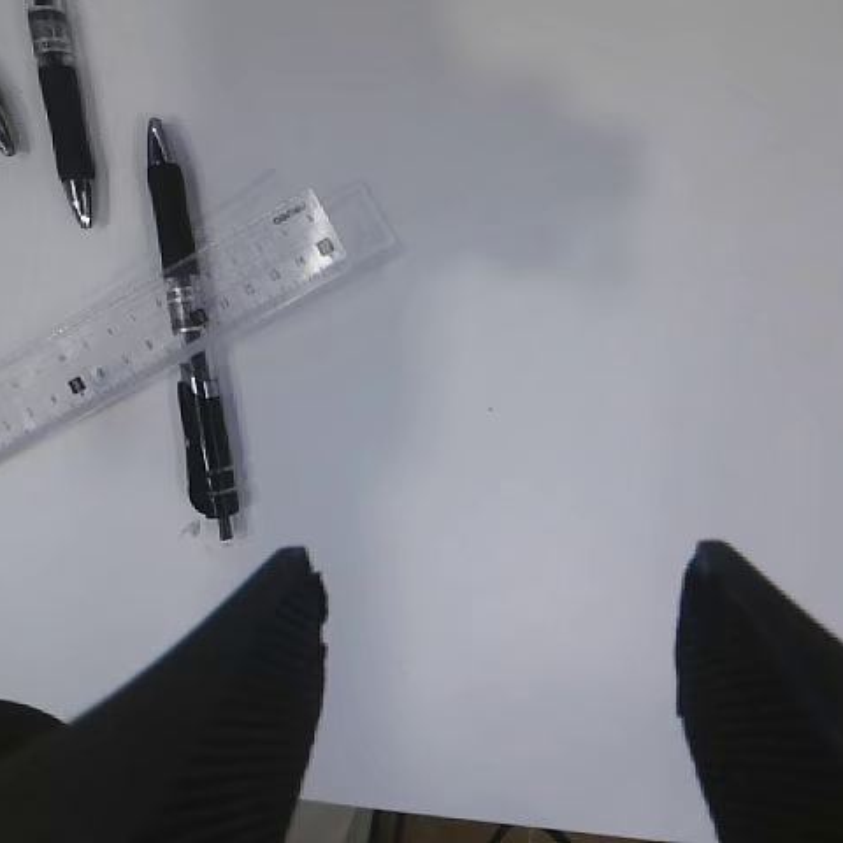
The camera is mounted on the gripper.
Along the approach vector, what's the offset from the TCP to the ruler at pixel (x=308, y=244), in meters? Roughly is fine. Just the number.

0.19

The gripper needs to line up with the ruler; what side-to-side move does that take, in meters? Roughly is fine. Just the number. Count right as positive.

-0.06

